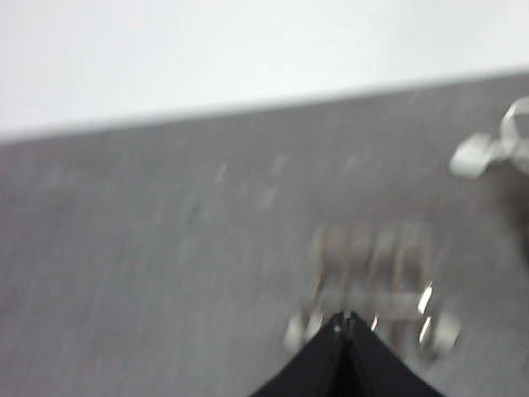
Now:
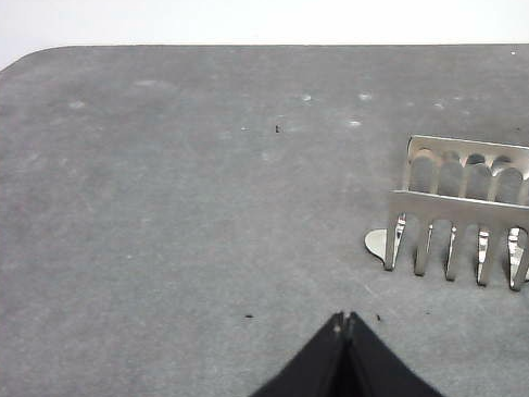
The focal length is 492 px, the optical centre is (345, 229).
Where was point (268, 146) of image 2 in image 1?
[186, 235]
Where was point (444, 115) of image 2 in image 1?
[354, 177]
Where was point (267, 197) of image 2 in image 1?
[188, 297]
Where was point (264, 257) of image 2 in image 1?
[189, 368]
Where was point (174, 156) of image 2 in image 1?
[88, 262]
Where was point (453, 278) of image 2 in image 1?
hidden
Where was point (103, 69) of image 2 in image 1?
[6, 166]
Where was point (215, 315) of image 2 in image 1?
out of view
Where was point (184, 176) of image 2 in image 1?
[100, 286]
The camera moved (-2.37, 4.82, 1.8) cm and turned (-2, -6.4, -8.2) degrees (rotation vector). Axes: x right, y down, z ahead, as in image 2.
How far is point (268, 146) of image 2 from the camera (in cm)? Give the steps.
Match in image 1: (186, 235)
Lens distortion: small
Corrected for the turn = (186, 235) rotated by (2, 6.4, 8.2) degrees = (246, 200)
Disparity in y = 200 - 146 = 54 px
Pixels from centre = 200 - 229 = -29 px
Depth = (focal length * move down - pixels from centre * move ahead) / disparity = (492 * 4.82 - (-29) * 1.8) / 54 = (2371.44 - (-52.2)) / 54 = 2423.64 / 54 = 44.9 cm
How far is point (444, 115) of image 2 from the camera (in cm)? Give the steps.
Match in image 1: (354, 177)
Lens distortion: small
Corrected for the turn = (354, 177) rotated by (2, 6.4, 8.2) degrees = (418, 165)
Disparity in y = 165 - 115 = 50 px
Pixels from centre = 165 - 229 = -64 px
Depth = (focal length * move down - pixels from centre * move ahead) / disparity = (492 * 4.82 - (-64) * 1.8) / 50 = (2371.44 - (-115.2)) / 50 = 2486.64 / 50 = 49.7 cm
